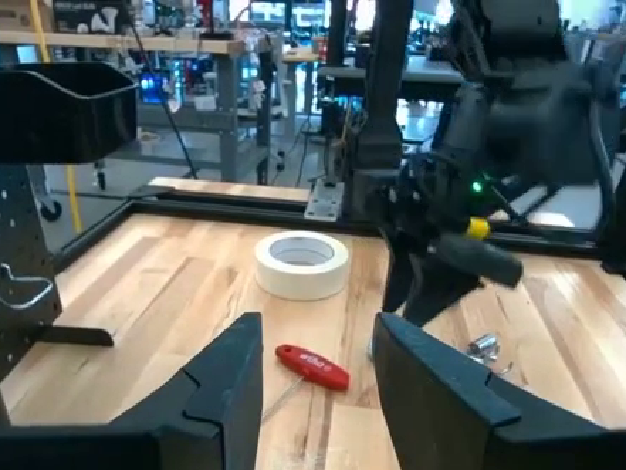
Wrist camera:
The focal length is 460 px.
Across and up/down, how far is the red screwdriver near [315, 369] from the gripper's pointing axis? Right 0.7 in, then down 7.1 in
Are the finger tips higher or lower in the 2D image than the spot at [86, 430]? Higher
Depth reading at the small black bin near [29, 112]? 10.6 in
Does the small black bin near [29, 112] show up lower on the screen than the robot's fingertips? No
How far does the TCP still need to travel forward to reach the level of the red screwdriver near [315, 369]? 10.3 in
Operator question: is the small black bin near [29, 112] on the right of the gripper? No
